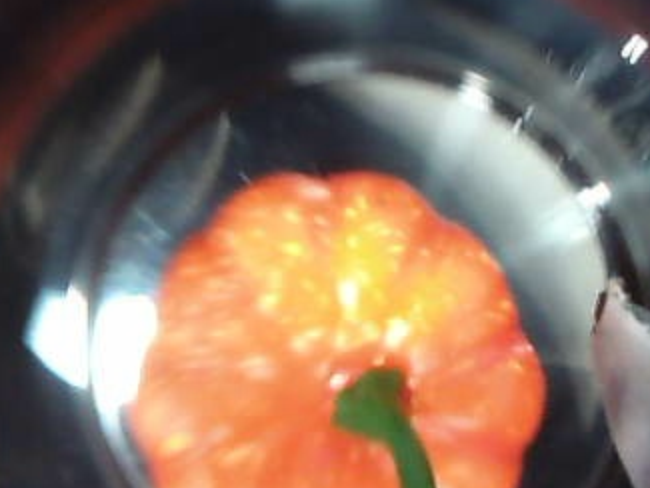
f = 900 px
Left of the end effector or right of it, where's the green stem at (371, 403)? Right
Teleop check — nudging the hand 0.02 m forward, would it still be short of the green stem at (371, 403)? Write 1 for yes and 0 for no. 0
